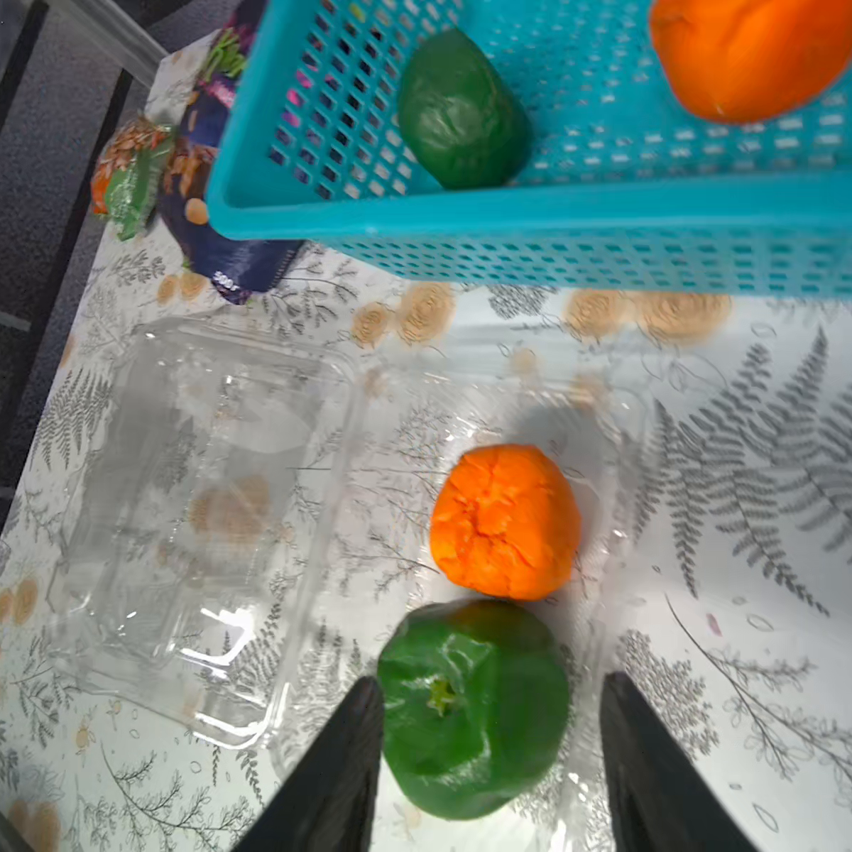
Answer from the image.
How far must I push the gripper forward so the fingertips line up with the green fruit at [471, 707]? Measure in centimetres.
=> 4.4 cm
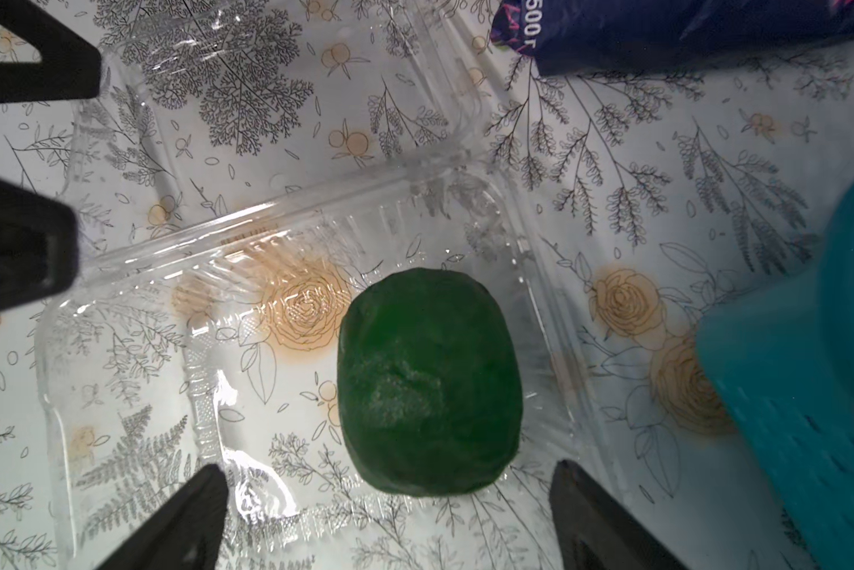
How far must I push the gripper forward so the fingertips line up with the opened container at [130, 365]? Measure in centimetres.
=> 8.1 cm
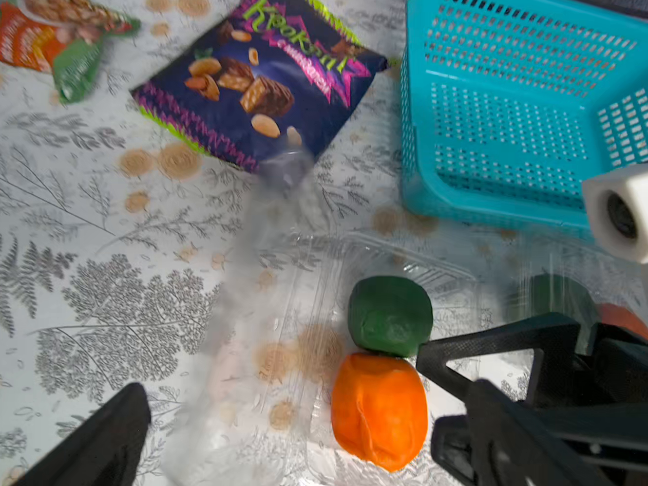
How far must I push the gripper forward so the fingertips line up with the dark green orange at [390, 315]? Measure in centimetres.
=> 12.8 cm
